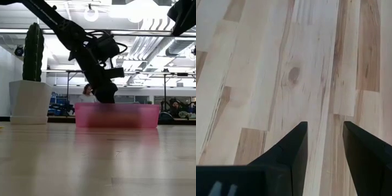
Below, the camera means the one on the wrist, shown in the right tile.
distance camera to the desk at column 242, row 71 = 31.0 centimetres
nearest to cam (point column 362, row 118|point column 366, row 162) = Point column 366, row 162
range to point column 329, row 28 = 33.6 centimetres
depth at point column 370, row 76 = 30.9 centimetres
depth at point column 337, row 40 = 32.9 centimetres
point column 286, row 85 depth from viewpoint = 30.4 centimetres
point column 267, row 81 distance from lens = 30.5 centimetres
